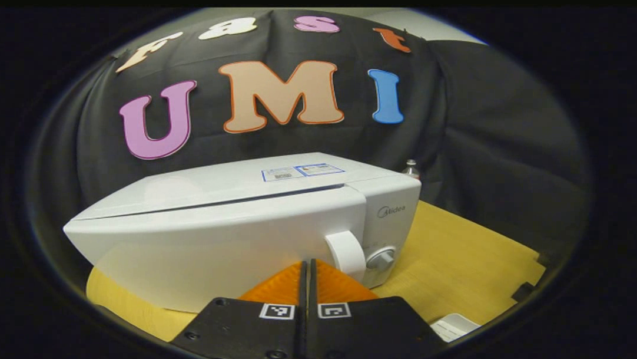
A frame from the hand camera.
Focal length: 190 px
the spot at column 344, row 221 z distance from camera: 13.8 cm
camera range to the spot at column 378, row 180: 16.9 cm
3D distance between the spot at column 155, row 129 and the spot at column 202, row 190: 47.6 cm
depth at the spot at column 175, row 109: 39.2 cm
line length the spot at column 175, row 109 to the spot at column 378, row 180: 56.9 cm
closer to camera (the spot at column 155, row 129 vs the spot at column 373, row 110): The spot at column 155, row 129
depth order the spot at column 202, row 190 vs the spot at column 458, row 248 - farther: The spot at column 458, row 248
